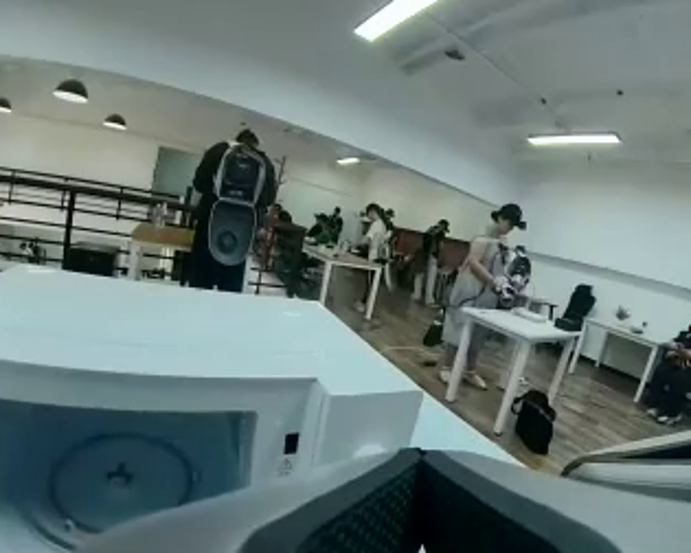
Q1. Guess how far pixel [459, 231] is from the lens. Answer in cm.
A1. 559.6

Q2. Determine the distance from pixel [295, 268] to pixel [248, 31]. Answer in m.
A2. 2.776

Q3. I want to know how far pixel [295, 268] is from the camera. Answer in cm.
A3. 425.9

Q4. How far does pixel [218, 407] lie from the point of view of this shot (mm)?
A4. 246

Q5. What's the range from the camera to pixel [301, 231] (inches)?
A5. 165.3

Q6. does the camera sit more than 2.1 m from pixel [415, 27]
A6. yes

